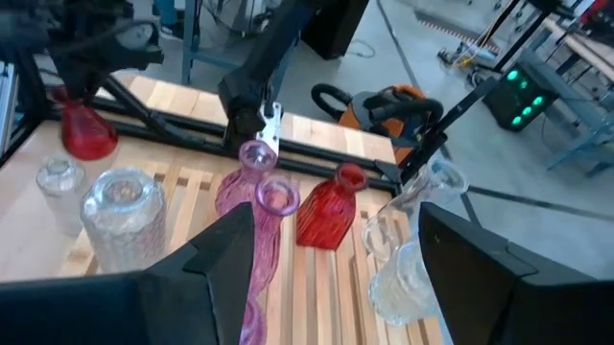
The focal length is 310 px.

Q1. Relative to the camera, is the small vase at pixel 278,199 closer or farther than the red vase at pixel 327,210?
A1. Closer.

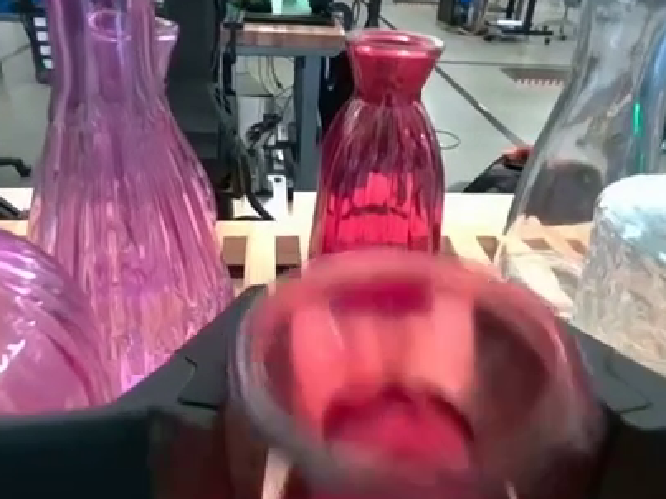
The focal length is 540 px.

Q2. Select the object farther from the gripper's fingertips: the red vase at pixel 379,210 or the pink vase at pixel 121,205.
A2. The red vase.

